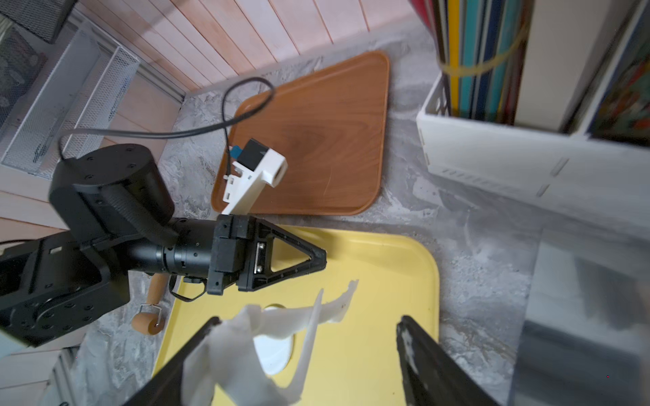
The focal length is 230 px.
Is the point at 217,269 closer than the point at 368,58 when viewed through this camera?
Yes

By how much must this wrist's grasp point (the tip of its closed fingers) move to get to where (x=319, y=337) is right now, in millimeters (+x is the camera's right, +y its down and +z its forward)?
(7, 86, 149)

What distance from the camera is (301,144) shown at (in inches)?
13.68

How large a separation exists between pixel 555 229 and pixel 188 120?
731 mm

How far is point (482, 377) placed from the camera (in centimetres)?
17.1

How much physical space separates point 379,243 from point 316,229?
78 millimetres

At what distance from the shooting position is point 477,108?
0.518 feet

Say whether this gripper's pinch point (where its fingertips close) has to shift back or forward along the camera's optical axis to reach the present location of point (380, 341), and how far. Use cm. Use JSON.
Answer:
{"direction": "forward", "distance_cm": 11.6}

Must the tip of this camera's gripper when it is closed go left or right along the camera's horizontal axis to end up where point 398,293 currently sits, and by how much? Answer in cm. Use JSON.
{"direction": "right", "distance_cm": 8.1}

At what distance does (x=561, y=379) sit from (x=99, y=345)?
2.466 ft

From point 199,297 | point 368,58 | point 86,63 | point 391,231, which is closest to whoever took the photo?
point 391,231

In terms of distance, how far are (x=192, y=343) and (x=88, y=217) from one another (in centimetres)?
15.8

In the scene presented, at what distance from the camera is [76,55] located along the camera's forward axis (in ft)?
1.727

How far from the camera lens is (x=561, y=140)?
0.393 ft

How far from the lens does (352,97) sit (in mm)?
320

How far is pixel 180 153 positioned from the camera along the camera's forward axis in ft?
1.923

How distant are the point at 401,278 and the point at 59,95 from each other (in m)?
0.784

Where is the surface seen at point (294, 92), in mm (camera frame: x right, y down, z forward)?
(-31, -176, 399)

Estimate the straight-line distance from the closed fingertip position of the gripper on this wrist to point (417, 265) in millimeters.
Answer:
153

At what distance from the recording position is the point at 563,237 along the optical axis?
172 mm

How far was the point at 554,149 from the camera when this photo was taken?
0.127m

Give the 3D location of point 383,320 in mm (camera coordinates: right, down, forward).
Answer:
(68, 107, 215)

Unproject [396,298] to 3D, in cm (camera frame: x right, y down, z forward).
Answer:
(8.0, 8.7, 21.4)

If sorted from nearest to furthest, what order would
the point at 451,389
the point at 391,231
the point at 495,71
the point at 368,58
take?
1. the point at 451,389
2. the point at 495,71
3. the point at 391,231
4. the point at 368,58

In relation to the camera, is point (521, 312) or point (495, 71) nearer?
point (495, 71)

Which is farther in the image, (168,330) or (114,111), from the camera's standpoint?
(114,111)

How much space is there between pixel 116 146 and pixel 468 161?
28.0 centimetres
